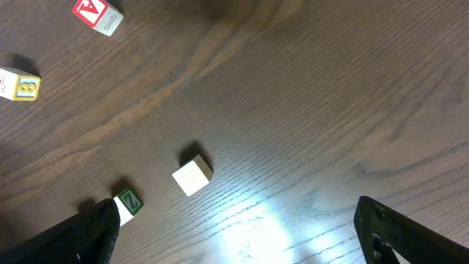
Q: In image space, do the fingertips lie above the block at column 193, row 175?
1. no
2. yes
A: 1
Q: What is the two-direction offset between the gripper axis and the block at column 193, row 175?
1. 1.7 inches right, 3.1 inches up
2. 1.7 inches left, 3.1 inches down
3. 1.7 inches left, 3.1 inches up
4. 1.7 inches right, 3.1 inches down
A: 2
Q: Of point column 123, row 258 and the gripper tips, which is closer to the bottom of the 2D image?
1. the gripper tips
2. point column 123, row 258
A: 2
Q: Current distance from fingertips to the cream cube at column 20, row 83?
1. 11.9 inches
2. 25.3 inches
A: 1
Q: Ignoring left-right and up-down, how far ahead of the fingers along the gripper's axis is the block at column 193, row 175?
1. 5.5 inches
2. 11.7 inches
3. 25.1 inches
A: 1
